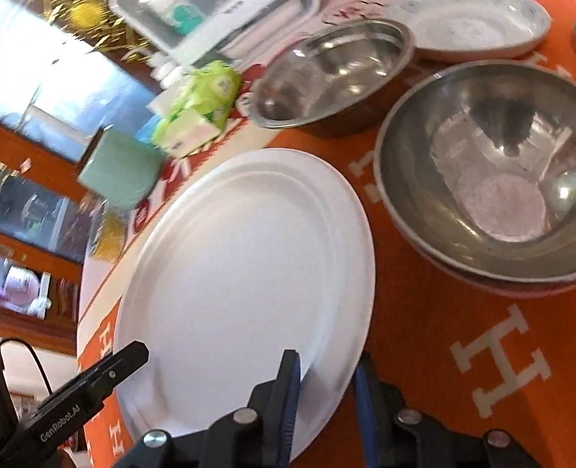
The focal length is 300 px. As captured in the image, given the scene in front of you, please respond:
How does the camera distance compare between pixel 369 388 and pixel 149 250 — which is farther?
pixel 149 250

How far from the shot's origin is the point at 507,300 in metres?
0.12

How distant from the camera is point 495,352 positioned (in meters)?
0.11

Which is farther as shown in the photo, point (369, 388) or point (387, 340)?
point (387, 340)

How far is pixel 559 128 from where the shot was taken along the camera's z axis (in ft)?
0.30

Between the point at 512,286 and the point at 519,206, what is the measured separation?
0.07 meters

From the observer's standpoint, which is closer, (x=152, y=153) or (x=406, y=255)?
(x=406, y=255)

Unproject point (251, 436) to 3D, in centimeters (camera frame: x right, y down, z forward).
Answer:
(-1.2, 5.5, 6.9)

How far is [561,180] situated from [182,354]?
247 mm

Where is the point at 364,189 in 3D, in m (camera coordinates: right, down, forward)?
(0.053, -0.032, 0.203)

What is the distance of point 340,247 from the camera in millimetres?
136

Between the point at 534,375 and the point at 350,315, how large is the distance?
0.331 feet

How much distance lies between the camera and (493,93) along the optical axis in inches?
4.41

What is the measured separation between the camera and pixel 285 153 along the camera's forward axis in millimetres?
185

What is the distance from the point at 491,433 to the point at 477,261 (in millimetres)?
60

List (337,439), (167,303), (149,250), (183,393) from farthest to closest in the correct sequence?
(149,250), (167,303), (183,393), (337,439)

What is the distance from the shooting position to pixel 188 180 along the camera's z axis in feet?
1.23

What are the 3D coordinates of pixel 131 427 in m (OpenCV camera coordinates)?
(-0.121, 0.133, 0.162)

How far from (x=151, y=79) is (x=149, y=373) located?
0.61 metres

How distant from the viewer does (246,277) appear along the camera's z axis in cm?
17.9

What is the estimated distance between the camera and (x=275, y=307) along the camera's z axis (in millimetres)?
157

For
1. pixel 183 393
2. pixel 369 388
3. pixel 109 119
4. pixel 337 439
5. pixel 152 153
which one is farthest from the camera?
pixel 109 119

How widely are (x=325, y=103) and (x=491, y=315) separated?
0.23 meters
